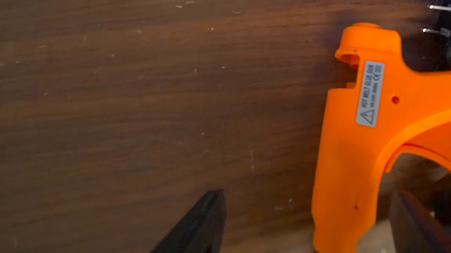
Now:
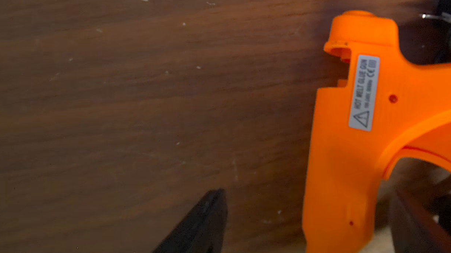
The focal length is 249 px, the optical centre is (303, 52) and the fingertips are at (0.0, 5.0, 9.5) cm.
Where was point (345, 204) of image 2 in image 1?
[351, 188]
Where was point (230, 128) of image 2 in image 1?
[249, 122]
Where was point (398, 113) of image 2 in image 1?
[399, 112]
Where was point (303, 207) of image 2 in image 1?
[312, 195]
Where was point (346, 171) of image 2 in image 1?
[352, 163]
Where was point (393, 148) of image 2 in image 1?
[395, 144]
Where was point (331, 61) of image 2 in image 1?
[341, 67]
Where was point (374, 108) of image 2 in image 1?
[378, 108]
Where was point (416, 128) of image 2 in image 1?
[415, 126]
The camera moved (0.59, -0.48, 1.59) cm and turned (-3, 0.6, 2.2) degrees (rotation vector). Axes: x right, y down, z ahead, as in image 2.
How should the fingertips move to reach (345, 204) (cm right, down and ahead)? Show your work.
In image 1: (351, 188)
Lens distortion: small
With the camera's turn undone = (351, 188) rotated by (3, -0.6, -2.2) degrees = (352, 169)
Parallax in y = 169 − 204 = -35 px
Pixels from centre = 169 − 52 = 117 px
Depth = (focal length × move down − pixels from centre × move ahead) / parallax = (249 × (-0.48) − 117 × 1.59) / (-35) = (-119.52 − 186.03) / (-35) = -305.55 / (-35) = 8.7 cm
Right of the camera ≈ 1.5 cm
Down from the camera ≈ 4.9 cm
Offset = (right, down, depth) − fingertips = (1.5, 4.9, 8.7) − (0.0, 5.0, 9.5) = (1.5, -0.1, -0.8) cm
Between the fingers? yes
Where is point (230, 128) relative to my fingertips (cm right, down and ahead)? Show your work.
In image 1: (249, 122)
Lens distortion: small
With the camera's turn undone = (249, 122) rotated by (3, -0.6, -2.2) degrees = (249, 110)
Parallax in x = 249 − 230 = 19 px
Pixels from centre = 249 − 303 = -54 px
Depth = (focal length × move right − pixels from centre × move ahead) / parallax = (249 × 0.59 − (-54) × 1.59) / 19 = (146.91 − (-85.86)) / 19 = 232.77 / 19 = 12.3 cm
Right of the camera ≈ -3.6 cm
Down from the camera ≈ 3.5 cm
Offset = (right, down, depth) − fingertips = (-3.6, 3.5, 12.3) − (0.0, 5.0, 9.5) = (-3.6, -1.5, 2.8) cm
Between the fingers? no
